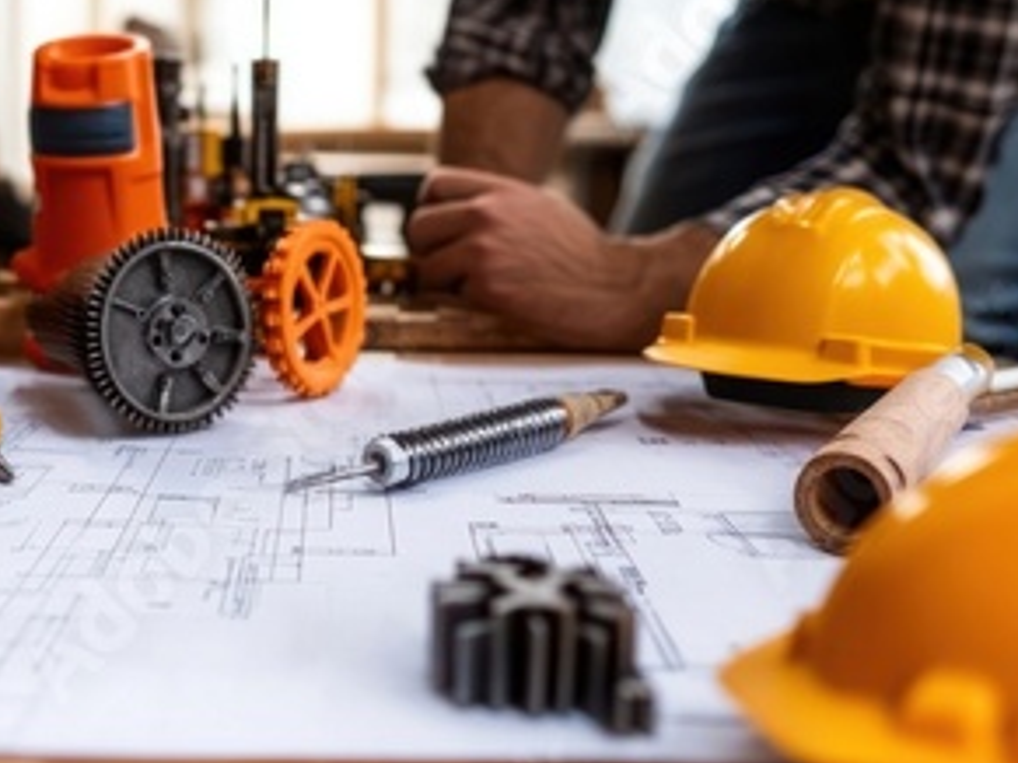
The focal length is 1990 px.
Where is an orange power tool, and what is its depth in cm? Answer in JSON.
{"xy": [92, 152], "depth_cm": 126.3}
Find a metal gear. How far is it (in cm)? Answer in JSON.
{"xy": [536, 642], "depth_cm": 75.4}
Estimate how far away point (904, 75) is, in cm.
150.2
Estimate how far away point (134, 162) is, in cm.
127.7
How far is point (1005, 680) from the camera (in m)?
0.680
